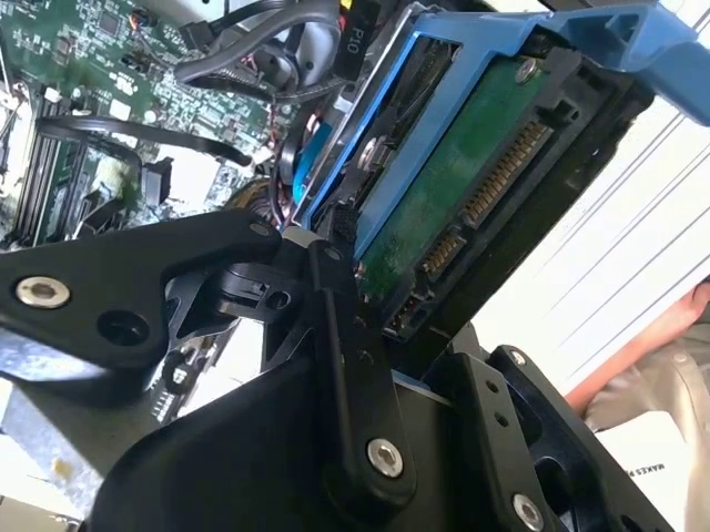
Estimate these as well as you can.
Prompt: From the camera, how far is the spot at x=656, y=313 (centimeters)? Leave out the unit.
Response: 42.2

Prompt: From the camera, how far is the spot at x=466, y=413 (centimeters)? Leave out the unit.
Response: 8.8

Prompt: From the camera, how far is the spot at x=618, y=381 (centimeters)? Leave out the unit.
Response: 63.8

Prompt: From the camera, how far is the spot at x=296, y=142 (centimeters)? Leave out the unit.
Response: 23.5

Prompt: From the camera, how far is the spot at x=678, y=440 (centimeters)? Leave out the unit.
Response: 50.8

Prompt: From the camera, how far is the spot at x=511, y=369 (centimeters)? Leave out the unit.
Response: 11.3

